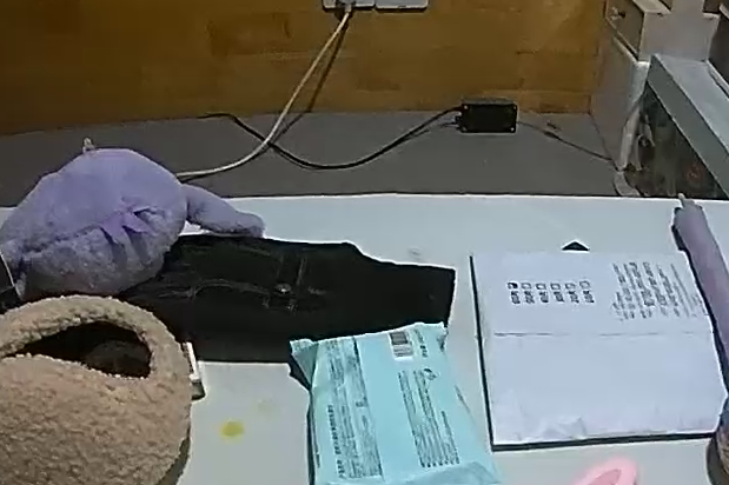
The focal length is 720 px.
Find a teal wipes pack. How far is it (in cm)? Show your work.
Location: (396, 447)
Edges: (309, 437), (468, 411)
Size in pixels = sqrt((468 - 309)^2 + (437 - 411)^2) = 161 px
Actual size: about 9.5 cm
Distance from the camera = focal length * actual size / size in pixels = 720 * 9.5 / 161 = 42.5 cm
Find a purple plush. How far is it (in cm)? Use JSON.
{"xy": [95, 230], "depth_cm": 42.0}
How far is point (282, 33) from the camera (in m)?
1.08
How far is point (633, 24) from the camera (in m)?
0.97
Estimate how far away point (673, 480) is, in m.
0.43
